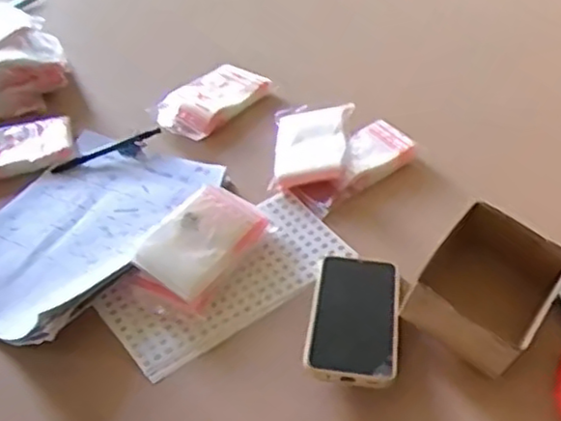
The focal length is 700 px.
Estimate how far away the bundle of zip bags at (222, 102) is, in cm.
89.9
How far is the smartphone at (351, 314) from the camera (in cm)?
63.8
